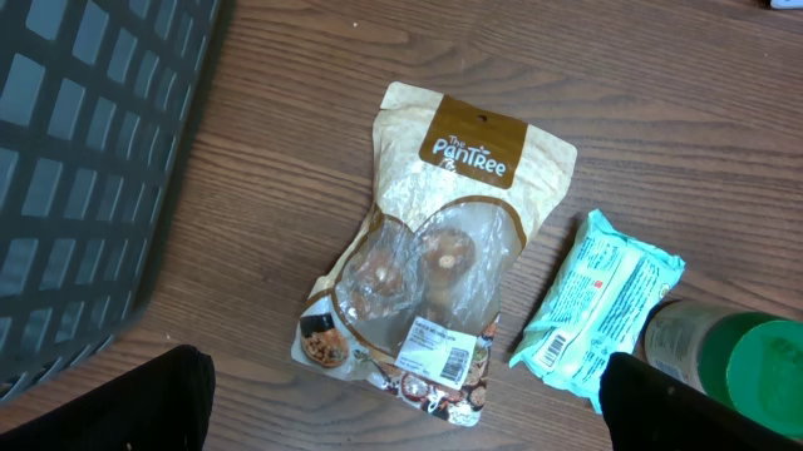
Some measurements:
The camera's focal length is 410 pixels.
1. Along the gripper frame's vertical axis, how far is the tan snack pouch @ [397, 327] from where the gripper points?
114 millimetres down.
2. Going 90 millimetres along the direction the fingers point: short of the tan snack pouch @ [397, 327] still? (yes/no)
Yes.
